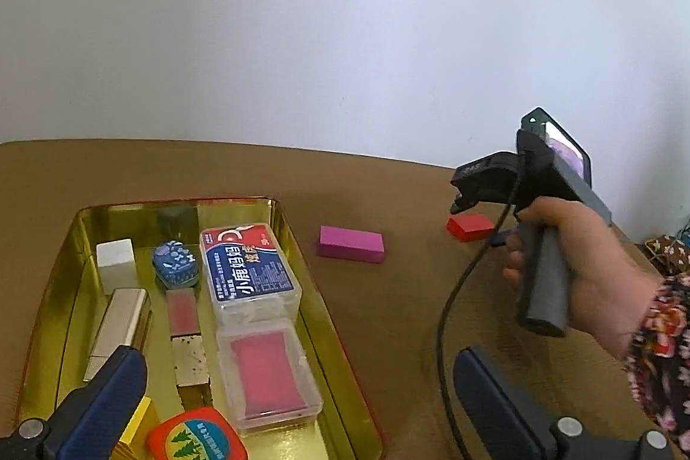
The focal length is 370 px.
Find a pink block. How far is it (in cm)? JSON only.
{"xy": [352, 243], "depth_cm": 33.3}
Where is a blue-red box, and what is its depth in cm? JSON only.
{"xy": [250, 277], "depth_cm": 24.9}
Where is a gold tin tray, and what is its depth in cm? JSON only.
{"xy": [352, 411], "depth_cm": 19.1}
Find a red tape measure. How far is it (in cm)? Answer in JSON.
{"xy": [198, 451], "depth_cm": 16.7}
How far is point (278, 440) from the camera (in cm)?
19.3
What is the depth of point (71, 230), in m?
0.248
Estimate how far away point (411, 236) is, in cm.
38.1
